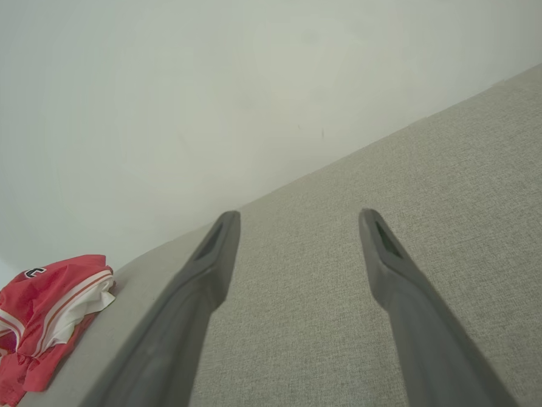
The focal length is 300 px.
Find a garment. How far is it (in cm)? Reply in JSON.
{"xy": [42, 316], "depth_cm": 43.0}
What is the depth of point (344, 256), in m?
0.273
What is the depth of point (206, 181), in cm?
71.0
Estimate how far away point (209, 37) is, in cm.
53.9
